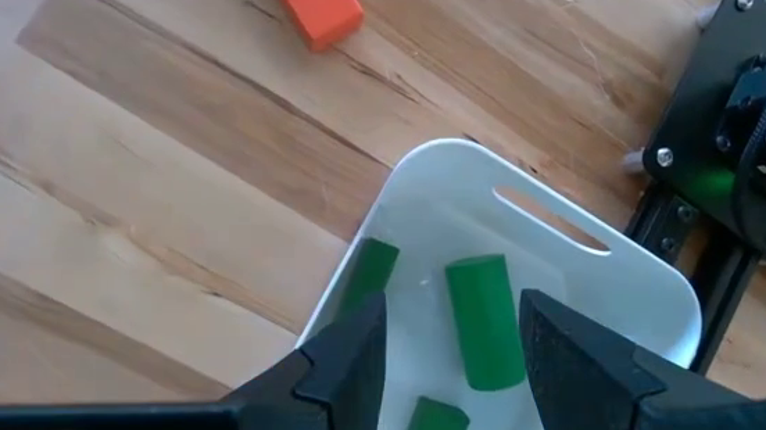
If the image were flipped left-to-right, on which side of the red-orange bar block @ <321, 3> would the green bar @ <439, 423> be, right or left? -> left
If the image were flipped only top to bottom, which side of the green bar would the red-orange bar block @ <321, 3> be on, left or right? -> left
